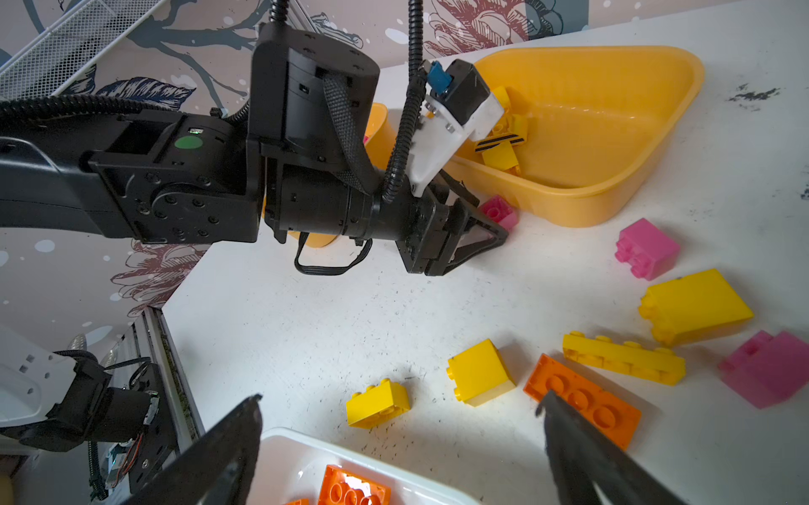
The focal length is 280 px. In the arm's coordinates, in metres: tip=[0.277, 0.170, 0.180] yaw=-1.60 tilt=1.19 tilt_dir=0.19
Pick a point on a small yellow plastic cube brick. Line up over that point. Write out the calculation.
Small yellow plastic cube brick: pixel (478, 372)
Spot straight below the gripper: (505, 450)
Offset right in the image ≈ -0.003 m
Offset up in the image ≈ 0.045 m
Image right, in the arm's axes = (cos(yaw), sin(yaw)) = (cos(-1.60), sin(-1.60)) = (-0.029, -1.000)
Image up, in the arm's axes = (-sin(yaw), cos(yaw)) = (1.000, -0.029)
Move = offset right × image right + offset up × image up = -0.003 × (-0.029, -1.000) + 0.045 × (1.000, -0.029) = (0.045, 0.002) m
Target = tip + move = (0.277, 0.170) + (0.045, 0.002) = (0.322, 0.172) m
Distance to move = √(0.045² + 0.002²) = 0.045 m
Lined up before moving (within 0.02 m)? 0.045 ≥ 0.02, so no
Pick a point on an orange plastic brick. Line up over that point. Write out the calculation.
Orange plastic brick: pixel (613, 416)
Spot straight below the gripper: (505, 450)
Offset right in the image ≈ 0.075 m
Offset up in the image ≈ 0.013 m
Image right, in the arm's axes = (cos(yaw), sin(yaw)) = (cos(-1.60), sin(-1.60)) = (-0.029, -1.000)
Image up, in the arm's axes = (-sin(yaw), cos(yaw)) = (1.000, -0.029)
Move = offset right × image right + offset up × image up = 0.075 × (-0.029, -1.000) + 0.013 × (1.000, -0.029) = (0.011, -0.075) m
Target = tip + move = (0.277, 0.170) + (0.011, -0.075) = (0.288, 0.095) m
Distance to move = √(0.011² + (-0.075)²) = 0.076 m
Lined up before moving (within 0.02 m)? 0.076 ≥ 0.02, so no
